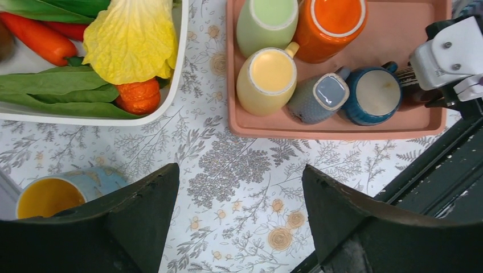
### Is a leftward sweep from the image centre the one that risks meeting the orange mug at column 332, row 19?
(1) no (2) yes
1

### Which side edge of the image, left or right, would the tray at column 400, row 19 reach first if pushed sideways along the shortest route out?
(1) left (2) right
2

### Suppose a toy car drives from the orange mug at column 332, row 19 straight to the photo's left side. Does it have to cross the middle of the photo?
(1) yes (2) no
1

